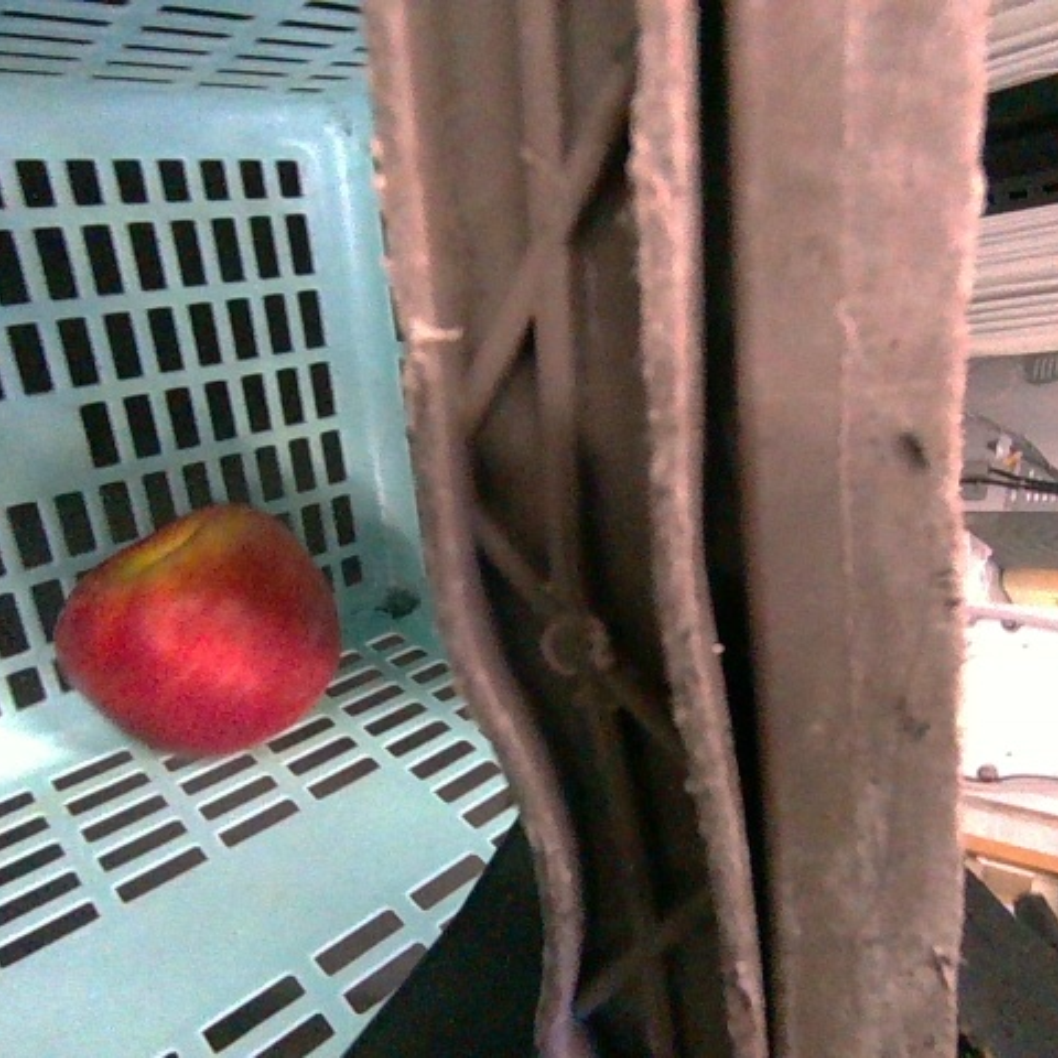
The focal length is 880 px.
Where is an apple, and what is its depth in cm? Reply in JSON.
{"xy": [201, 638], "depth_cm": 25.2}
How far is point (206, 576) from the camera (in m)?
0.256
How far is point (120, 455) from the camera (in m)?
0.287
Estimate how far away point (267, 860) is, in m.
0.258
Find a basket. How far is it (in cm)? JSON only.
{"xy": [153, 325], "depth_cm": 28.3}
